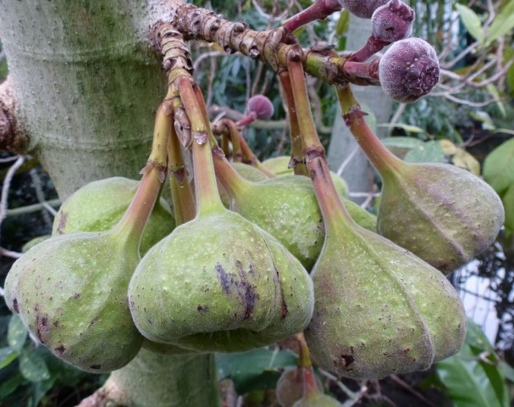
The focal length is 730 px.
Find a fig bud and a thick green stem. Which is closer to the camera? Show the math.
Fig bud: pixel (409, 69), depth ≈ 23.3 cm
Thick green stem: pixel (293, 125), depth ≈ 29.9 cm
Compare the depths: 23.3 < 29.9
Closer: fig bud
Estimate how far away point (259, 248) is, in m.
0.243
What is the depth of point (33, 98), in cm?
30.3
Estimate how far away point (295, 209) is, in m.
0.275
